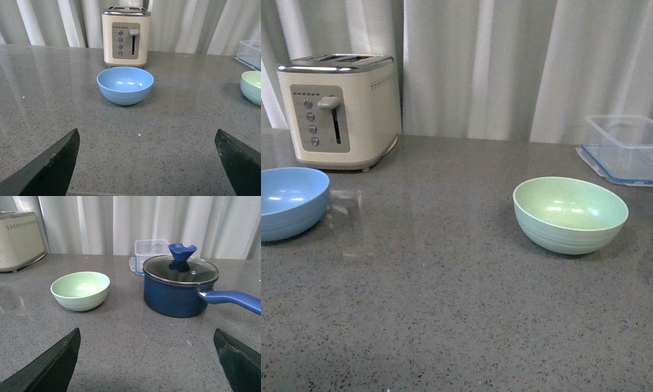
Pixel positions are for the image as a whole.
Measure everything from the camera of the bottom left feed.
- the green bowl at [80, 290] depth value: 43.6 centimeters
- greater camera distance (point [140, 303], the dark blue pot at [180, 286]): Point [140, 303]
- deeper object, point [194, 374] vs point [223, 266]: Point [223, 266]
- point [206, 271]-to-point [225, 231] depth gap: 31.5 centimeters
